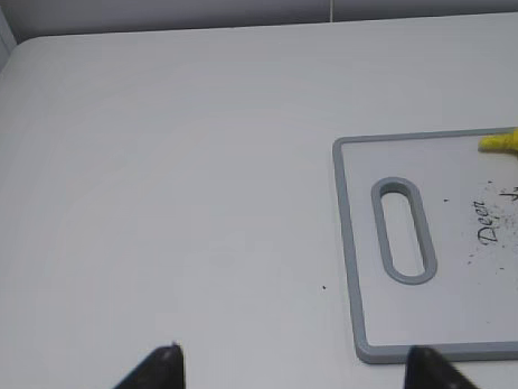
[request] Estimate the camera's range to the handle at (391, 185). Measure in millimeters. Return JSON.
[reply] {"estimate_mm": 464}
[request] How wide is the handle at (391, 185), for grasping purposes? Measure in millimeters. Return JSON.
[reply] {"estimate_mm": 40}
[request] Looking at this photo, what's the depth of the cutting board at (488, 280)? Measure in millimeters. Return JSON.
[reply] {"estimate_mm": 397}
